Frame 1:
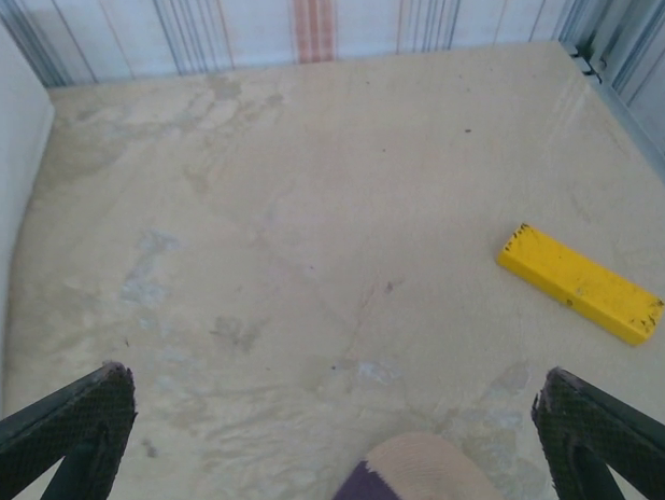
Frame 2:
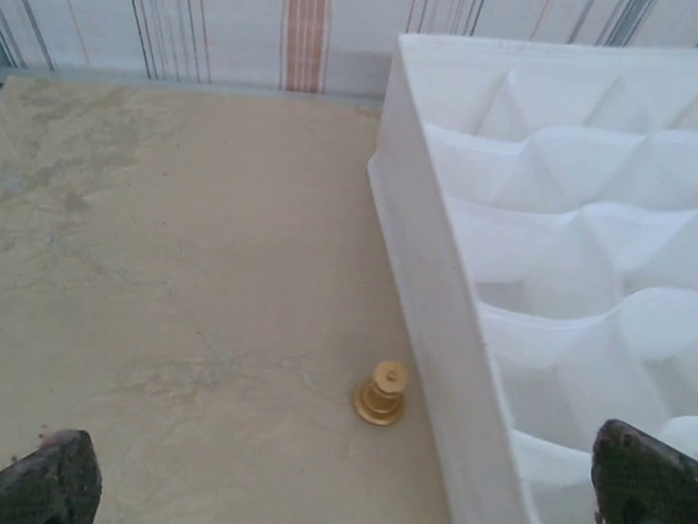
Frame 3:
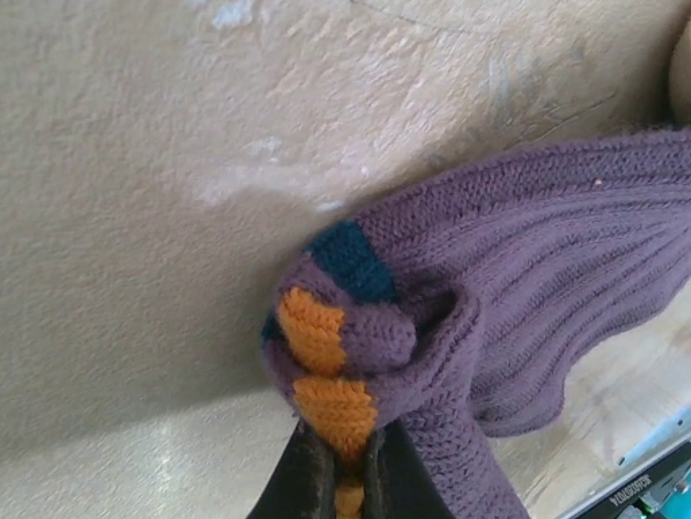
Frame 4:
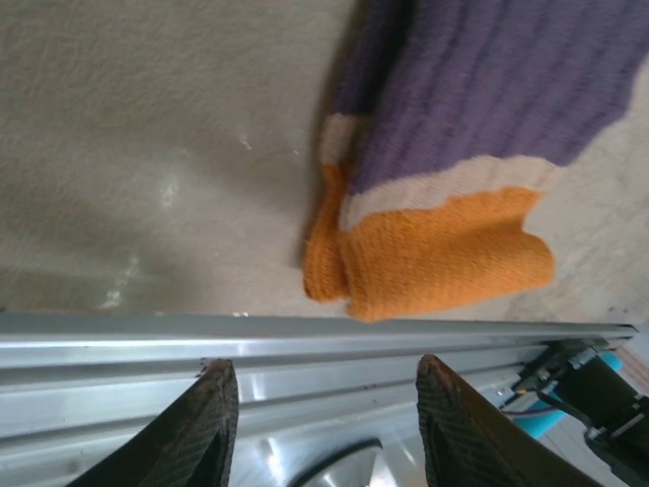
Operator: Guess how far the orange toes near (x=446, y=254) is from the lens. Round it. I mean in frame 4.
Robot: 4 inches
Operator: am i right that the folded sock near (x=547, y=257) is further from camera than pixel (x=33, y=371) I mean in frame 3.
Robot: Yes
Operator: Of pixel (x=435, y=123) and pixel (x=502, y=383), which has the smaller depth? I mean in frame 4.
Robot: Pixel (x=435, y=123)
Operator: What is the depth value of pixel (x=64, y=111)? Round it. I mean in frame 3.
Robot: 2 inches
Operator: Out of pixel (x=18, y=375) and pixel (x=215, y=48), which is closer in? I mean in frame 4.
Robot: Pixel (x=215, y=48)
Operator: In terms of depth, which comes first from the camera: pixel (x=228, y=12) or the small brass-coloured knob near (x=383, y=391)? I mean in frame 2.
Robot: The small brass-coloured knob near (x=383, y=391)
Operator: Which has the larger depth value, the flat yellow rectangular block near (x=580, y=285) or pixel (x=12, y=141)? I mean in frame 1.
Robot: Pixel (x=12, y=141)
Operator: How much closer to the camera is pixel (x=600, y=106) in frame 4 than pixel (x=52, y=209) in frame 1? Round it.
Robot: 8 inches
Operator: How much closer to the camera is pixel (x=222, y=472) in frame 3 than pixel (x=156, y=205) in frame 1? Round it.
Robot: 8 inches
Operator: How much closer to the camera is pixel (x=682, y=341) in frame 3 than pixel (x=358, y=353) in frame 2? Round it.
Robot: 3 inches
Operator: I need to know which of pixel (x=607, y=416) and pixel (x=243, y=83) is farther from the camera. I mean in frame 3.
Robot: Pixel (x=607, y=416)
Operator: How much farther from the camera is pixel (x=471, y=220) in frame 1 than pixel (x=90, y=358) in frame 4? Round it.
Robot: 8 inches
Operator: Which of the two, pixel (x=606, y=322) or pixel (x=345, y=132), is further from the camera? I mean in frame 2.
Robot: Pixel (x=345, y=132)
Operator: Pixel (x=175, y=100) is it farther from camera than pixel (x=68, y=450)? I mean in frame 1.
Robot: Yes
